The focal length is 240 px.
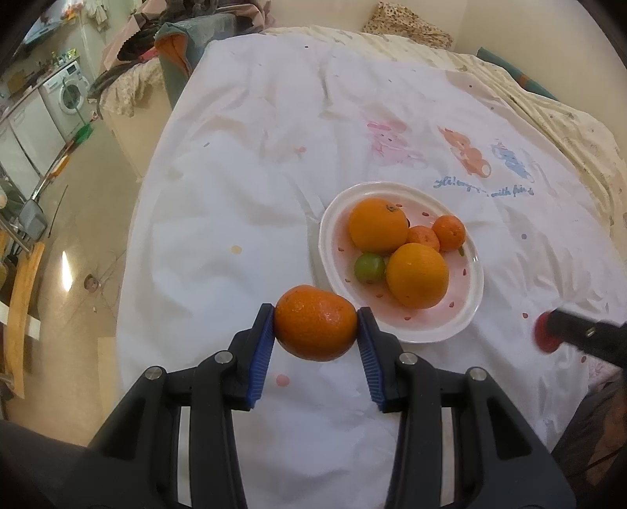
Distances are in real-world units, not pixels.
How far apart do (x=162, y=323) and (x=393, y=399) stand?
20.2 centimetres

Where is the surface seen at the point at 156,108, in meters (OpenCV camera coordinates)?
(-0.484, -0.436, 0.521)

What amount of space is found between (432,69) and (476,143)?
0.500 metres

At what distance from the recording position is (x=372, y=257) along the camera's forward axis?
0.752ft

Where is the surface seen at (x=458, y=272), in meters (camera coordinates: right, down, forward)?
(0.170, 0.025, 0.251)

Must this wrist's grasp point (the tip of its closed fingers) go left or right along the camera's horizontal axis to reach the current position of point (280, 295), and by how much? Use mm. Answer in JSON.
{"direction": "left", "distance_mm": 30}

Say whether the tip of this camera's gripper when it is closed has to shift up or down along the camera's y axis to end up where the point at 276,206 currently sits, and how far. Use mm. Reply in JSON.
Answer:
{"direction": "up", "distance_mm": 84}

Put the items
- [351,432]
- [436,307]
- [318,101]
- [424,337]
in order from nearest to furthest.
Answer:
[351,432]
[424,337]
[436,307]
[318,101]

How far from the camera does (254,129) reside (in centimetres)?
32.2

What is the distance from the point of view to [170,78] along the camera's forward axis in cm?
31.1

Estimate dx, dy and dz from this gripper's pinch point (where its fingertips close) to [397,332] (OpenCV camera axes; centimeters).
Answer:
(7.1, 3.4, 5.9)

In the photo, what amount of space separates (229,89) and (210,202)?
0.812 ft

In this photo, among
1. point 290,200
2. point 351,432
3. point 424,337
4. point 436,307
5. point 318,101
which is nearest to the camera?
point 351,432

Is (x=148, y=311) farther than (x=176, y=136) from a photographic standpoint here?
No

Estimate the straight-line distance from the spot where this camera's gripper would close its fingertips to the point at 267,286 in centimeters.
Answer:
9.3

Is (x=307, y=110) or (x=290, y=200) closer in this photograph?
(x=290, y=200)

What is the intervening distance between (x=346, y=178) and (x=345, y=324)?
9.19 inches

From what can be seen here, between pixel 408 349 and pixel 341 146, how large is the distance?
0.278m

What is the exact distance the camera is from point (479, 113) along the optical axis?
1.605 feet

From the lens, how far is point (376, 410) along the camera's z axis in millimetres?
170

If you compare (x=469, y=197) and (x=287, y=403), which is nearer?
(x=287, y=403)

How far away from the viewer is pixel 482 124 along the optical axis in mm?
452

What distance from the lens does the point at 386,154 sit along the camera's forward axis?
1.135ft

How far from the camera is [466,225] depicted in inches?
11.10

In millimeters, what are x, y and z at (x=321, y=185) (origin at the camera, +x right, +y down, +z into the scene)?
(8, -79, 283)

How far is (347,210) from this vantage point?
0.862ft

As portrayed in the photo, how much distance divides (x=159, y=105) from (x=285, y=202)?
63.6 cm
